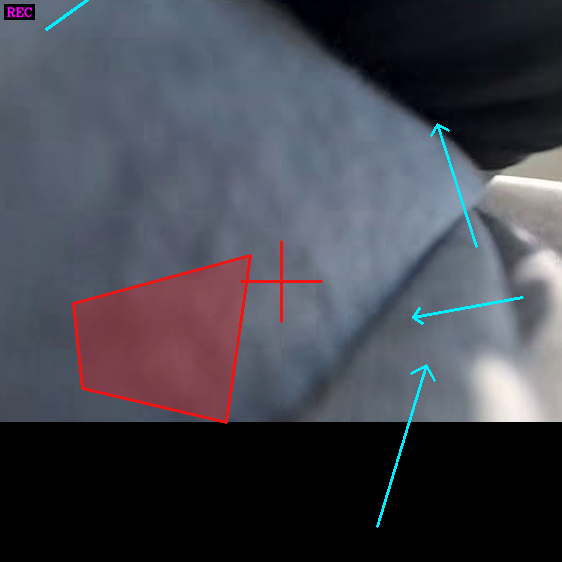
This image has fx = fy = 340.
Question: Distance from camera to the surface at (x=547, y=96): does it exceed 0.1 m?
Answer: no

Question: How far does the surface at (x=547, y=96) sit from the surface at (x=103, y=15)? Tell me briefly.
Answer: The distance separating the surface at (x=103, y=15) and the surface at (x=547, y=96) is roughly 0.072 m.

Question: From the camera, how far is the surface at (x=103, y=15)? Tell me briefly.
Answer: In this image, the depth of the surface at (x=103, y=15) is roughly 0.051 m.

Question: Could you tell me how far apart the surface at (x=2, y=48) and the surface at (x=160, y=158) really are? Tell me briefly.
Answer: The surface at (x=160, y=158) lies at a distance from the surface at (x=2, y=48) of about 0.030 m.

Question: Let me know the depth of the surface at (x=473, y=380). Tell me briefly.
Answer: Along the camera's viewing axis, the surface at (x=473, y=380) is 0.049 m out.

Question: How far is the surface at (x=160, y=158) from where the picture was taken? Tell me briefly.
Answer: Along the camera's viewing axis, the surface at (x=160, y=158) is 0.056 m out.

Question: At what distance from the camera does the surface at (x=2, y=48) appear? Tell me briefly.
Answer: The surface at (x=2, y=48) is at a depth of 0.055 m.

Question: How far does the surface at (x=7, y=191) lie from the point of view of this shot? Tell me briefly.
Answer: Relative to the camera, the surface at (x=7, y=191) sits at a depth of 0.051 m.

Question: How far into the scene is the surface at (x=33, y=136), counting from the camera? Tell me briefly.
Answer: The surface at (x=33, y=136) appears at a camera distance of 0.053 m.

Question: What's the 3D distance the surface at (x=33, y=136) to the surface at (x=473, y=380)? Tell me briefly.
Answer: Measured in 3D, the distance from the surface at (x=33, y=136) to the surface at (x=473, y=380) is 0.075 m.

